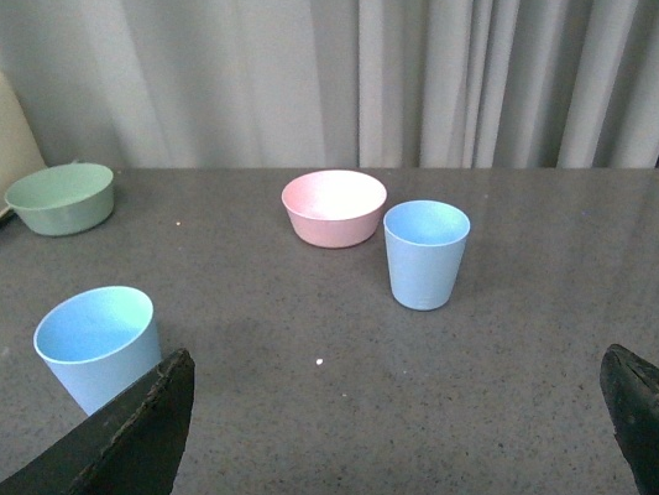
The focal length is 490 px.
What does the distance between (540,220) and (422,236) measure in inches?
8.35

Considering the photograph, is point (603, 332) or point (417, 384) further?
point (603, 332)

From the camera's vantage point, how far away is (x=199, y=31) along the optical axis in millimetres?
663

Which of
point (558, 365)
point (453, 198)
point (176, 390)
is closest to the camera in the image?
point (176, 390)

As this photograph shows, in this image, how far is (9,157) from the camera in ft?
2.180

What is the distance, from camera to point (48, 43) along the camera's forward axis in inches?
27.14

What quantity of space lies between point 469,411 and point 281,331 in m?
0.178

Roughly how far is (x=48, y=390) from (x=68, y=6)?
51.1 centimetres

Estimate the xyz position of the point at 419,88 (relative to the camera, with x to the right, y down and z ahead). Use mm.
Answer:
(127, -222, 683)

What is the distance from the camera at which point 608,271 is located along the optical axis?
19.92 inches

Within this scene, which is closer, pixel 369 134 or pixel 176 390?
pixel 176 390

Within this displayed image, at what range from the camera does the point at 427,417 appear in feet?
1.191

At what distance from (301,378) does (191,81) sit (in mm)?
482

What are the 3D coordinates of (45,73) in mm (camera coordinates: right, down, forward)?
(-401, -245, 712)

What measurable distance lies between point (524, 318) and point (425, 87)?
1.202ft

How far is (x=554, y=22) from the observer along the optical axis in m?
0.613

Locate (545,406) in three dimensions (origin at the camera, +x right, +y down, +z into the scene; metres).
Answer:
(0.165, 0.121, 0.365)

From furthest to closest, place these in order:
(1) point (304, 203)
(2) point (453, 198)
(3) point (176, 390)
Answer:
(2) point (453, 198) → (1) point (304, 203) → (3) point (176, 390)

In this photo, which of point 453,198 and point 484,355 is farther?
point 453,198

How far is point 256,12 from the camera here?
62.7 cm

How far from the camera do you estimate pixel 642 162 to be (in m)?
0.699

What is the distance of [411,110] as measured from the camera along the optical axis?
2.304ft

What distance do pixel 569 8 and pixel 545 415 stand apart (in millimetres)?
525
